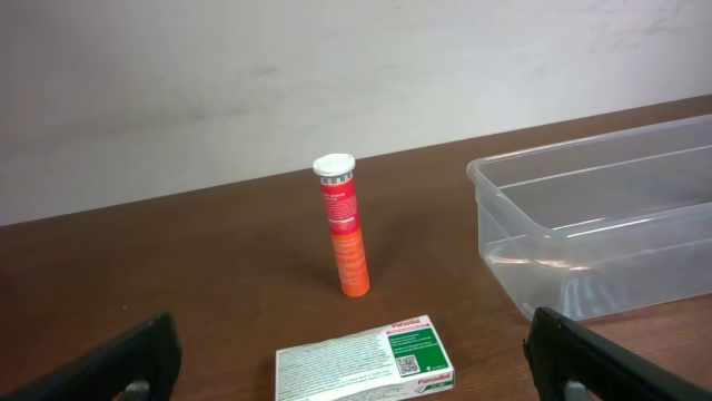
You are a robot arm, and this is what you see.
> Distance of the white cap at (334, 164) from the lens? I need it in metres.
0.29
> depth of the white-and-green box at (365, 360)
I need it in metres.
0.25
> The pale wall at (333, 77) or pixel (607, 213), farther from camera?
pale wall at (333, 77)
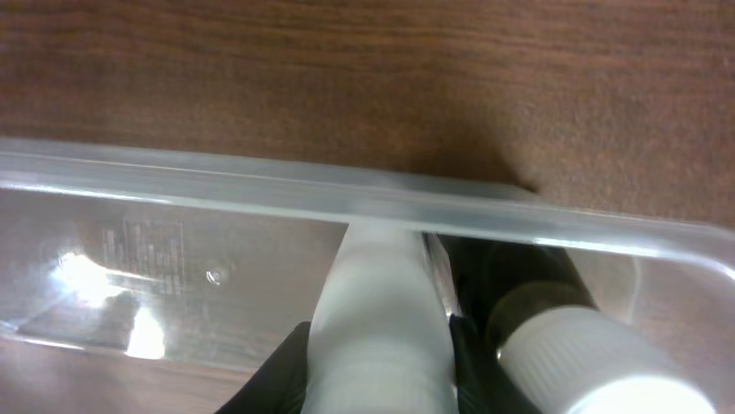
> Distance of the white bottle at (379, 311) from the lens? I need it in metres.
0.08
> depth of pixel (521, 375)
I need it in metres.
0.07
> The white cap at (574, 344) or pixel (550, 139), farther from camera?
pixel (550, 139)
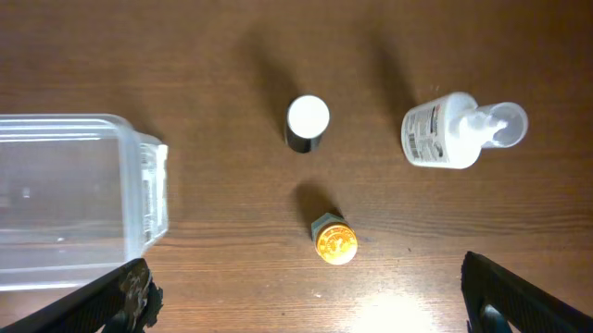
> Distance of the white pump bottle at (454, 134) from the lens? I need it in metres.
0.23
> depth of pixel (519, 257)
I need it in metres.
0.35
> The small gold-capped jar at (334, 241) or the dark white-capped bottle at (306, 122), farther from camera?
small gold-capped jar
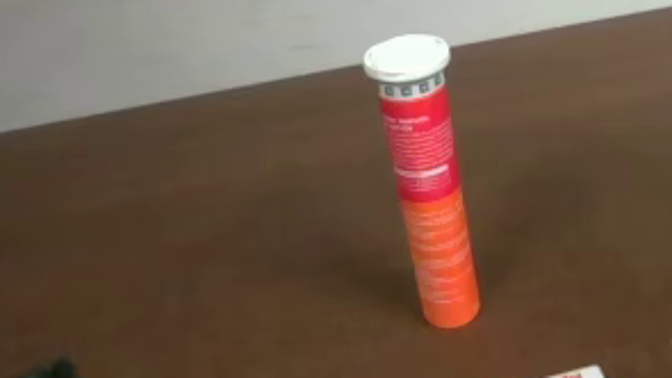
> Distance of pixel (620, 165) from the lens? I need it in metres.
0.43
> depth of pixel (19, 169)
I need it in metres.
0.60
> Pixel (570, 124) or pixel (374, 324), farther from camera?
pixel (570, 124)
